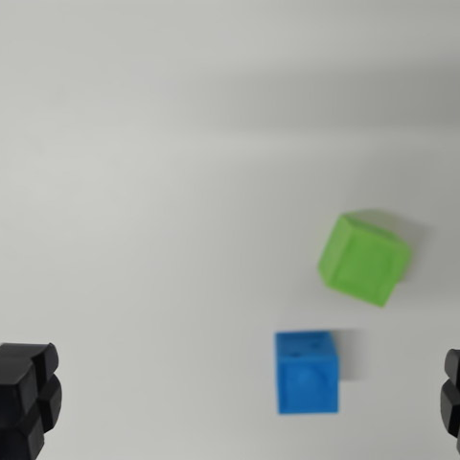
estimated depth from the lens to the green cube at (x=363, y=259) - 40.5 centimetres
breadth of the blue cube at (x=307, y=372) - 5.5 centimetres
